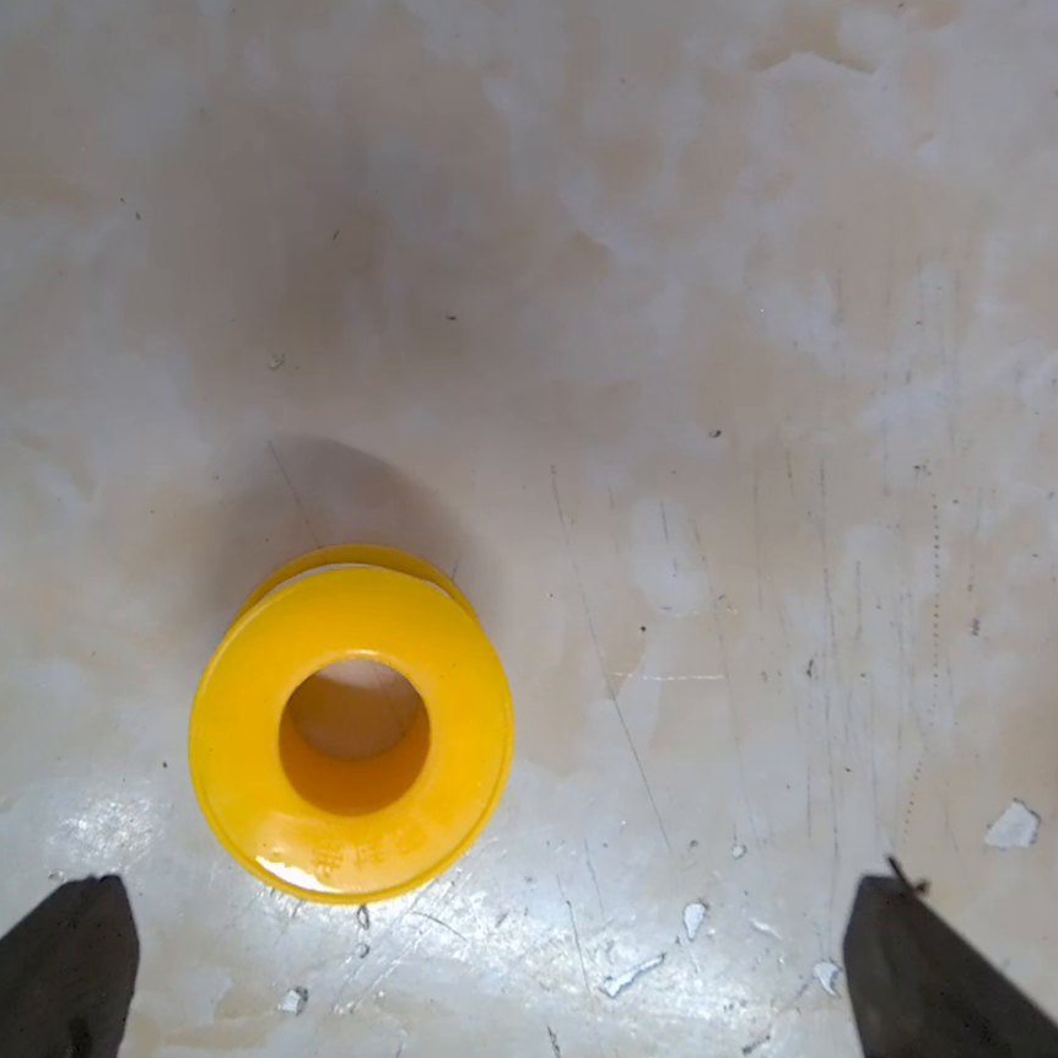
[INFO] true width of the plain yellow spool at (341, 829): 2.2 inches.
